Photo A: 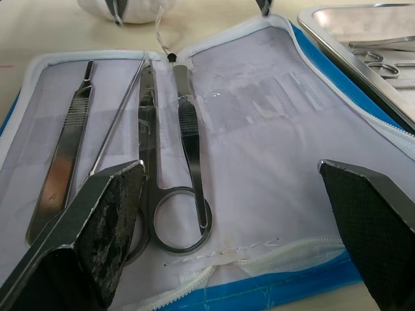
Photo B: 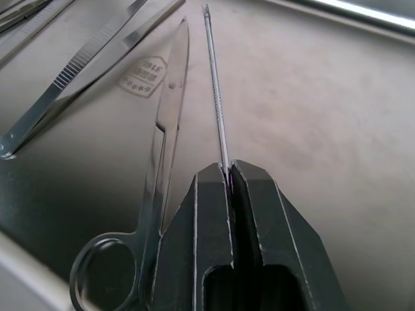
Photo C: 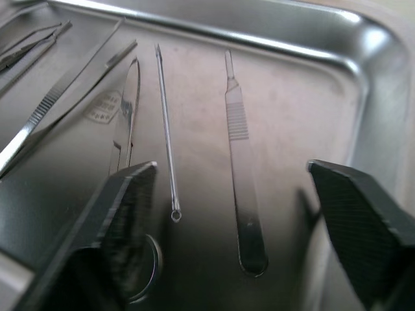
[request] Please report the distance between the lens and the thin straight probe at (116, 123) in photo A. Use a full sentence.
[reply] Measured from the camera, the thin straight probe at (116, 123) in photo A is 0.12 meters away.
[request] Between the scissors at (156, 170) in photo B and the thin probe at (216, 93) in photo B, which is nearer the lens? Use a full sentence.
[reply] The nearer to the camera, of the thin probe at (216, 93) in photo B and the scissors at (156, 170) in photo B, is the scissors.
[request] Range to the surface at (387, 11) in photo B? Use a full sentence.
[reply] The surface at (387, 11) in photo B appears at a camera distance of 0.15 meters.
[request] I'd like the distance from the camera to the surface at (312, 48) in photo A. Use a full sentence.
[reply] The z-distance from the camera to the surface at (312, 48) in photo A is 0.16 meters.
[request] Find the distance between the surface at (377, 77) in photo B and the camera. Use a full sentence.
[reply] The camera sees the surface at (377, 77) in photo B at a depth of 0.13 meters.
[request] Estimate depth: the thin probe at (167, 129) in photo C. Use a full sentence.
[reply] Measured from the camera, the thin probe at (167, 129) in photo C is 0.13 meters away.
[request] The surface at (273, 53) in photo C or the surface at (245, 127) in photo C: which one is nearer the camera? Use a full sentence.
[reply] Comparing how far the surface at (273, 53) in photo C and the surface at (245, 127) in photo C are from the camera, the nearer is the surface at (245, 127) in photo C.
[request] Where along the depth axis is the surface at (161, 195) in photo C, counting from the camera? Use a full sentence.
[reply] In camera coordinates, the surface at (161, 195) in photo C has a depth of 0.11 meters.
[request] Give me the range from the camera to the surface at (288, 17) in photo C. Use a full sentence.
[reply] Along the camera's viewing axis, the surface at (288, 17) in photo C is 0.14 meters out.
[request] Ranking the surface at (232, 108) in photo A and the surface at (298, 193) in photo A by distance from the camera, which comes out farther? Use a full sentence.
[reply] Out of the surface at (232, 108) in photo A and the surface at (298, 193) in photo A, the one further from the camera is the surface at (232, 108) in photo A.
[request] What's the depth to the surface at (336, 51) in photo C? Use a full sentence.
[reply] Relative to the camera, the surface at (336, 51) in photo C sits at a depth of 0.14 meters.
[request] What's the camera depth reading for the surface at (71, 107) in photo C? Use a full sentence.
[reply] Looking through the camera, the surface at (71, 107) in photo C is about 0.15 meters away.
